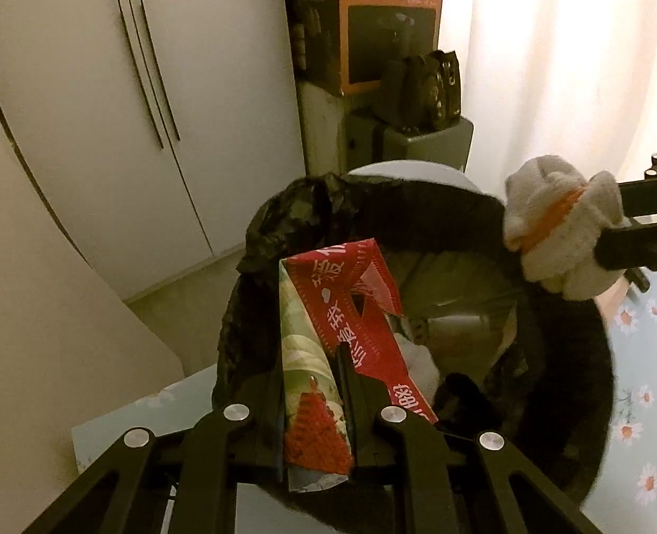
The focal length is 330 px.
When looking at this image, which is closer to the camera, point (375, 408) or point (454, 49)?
point (375, 408)

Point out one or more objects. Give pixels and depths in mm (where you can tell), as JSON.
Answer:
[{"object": "orange box", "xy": [387, 12], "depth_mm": 757}, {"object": "glove", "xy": [556, 223], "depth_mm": 104}, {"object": "black-lined trash bin", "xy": [572, 403]}]

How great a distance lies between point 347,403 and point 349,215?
16.4cm

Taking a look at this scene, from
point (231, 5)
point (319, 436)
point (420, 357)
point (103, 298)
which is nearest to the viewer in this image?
point (319, 436)

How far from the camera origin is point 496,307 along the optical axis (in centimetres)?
25.2

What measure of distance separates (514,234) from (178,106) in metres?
1.091

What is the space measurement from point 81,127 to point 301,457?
111.8cm

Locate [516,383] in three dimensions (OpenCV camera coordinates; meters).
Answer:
(0.138, 0.084, 0.199)

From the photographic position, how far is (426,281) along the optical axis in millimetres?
294

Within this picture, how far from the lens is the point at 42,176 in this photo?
72.5 cm

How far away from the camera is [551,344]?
7.58 inches

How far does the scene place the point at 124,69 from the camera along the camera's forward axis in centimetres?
70.7

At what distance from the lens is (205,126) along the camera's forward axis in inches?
39.44

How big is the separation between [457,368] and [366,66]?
0.954 m

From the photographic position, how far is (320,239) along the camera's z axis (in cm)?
22.5

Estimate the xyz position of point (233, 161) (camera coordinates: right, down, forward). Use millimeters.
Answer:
(-356, -400, 1156)

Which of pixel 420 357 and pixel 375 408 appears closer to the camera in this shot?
pixel 375 408

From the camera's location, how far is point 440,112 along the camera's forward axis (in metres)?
0.854
